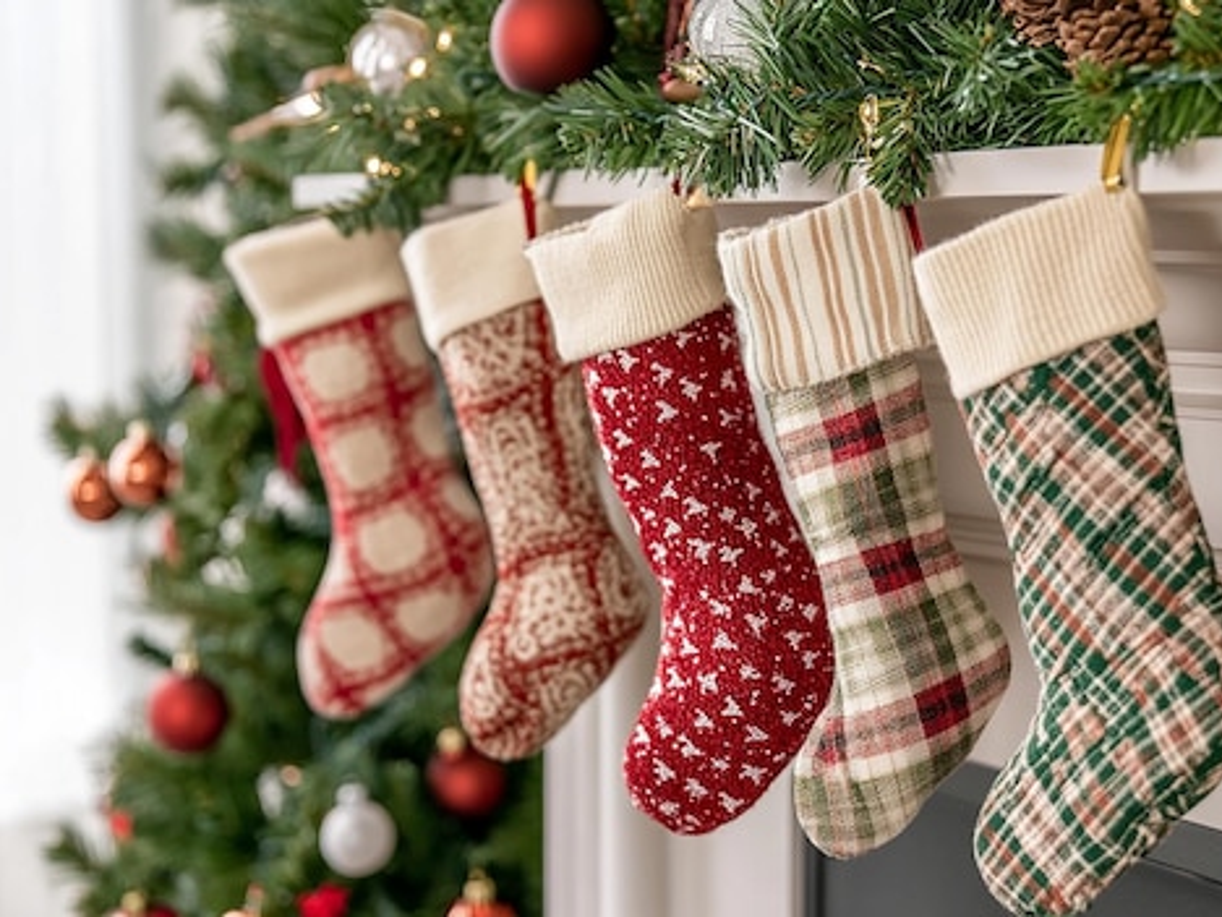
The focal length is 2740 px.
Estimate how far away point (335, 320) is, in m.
2.360
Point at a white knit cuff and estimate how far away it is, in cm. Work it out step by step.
Location: (1037, 286)
Edge pixels: (933, 330), (1150, 236)
Span in the image = sqrt((1150 - 933)^2 + (330 - 236)^2) = 236 px
Physical span: about 14.6 cm
Depth = focal length * physical span / span in the image = 2740 * 14.6 / 236 = 169.5 cm
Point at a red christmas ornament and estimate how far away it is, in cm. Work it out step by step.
Location: (186, 709)
Edge pixels: (186, 659), (189, 753)
Span in the image = sqrt((189 - 186)^2 + (753 - 659)^2) = 94 px
Physical span: about 9.0 cm
Depth = focal length * physical span / span in the image = 2740 * 9.0 / 94 = 262.3 cm
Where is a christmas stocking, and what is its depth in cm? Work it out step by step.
Location: (868, 515)
Edge pixels: (821, 207), (909, 819)
Span in the image = sqrt((909 - 821)^2 + (819 - 207)^2) = 618 px
Physical span: about 41.6 cm
Depth = focal length * physical span / span in the image = 2740 * 41.6 / 618 = 184.4 cm
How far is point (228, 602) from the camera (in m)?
2.635
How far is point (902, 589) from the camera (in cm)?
185.3
